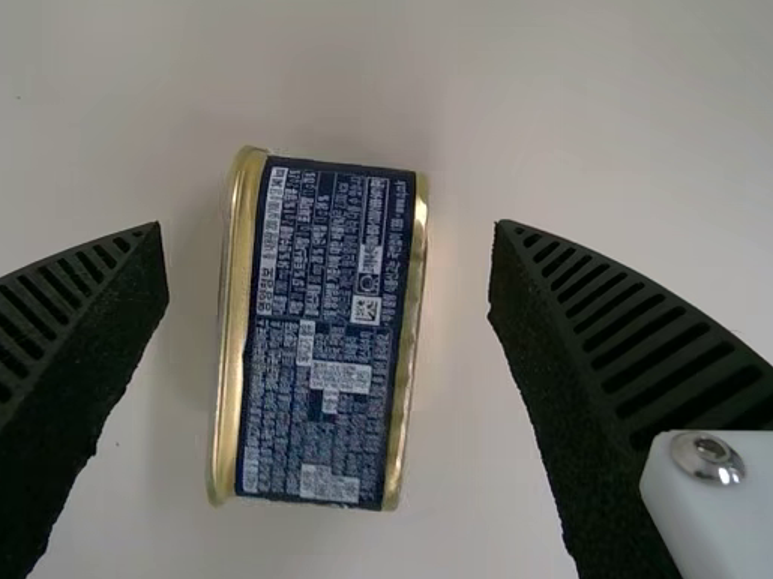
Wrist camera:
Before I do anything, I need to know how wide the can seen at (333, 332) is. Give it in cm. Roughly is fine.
approximately 5 cm

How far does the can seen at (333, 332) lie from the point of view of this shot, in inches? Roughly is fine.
approximately 6 in

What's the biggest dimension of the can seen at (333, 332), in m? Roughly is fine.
approximately 0.09 m

